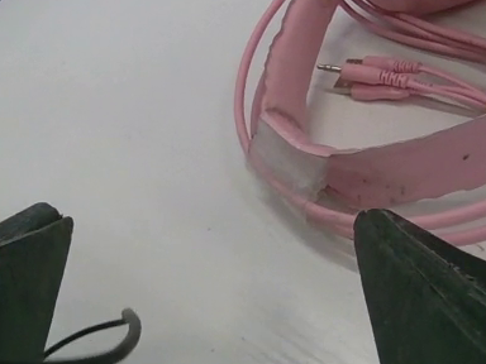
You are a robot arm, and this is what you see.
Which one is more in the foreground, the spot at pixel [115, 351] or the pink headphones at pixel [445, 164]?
the pink headphones at pixel [445, 164]
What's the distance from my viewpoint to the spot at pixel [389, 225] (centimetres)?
13.1 centimetres
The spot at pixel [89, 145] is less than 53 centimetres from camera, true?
yes
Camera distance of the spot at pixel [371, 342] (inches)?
8.3 inches
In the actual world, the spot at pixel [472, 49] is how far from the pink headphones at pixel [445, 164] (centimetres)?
9.3 centimetres
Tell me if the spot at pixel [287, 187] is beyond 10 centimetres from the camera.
yes
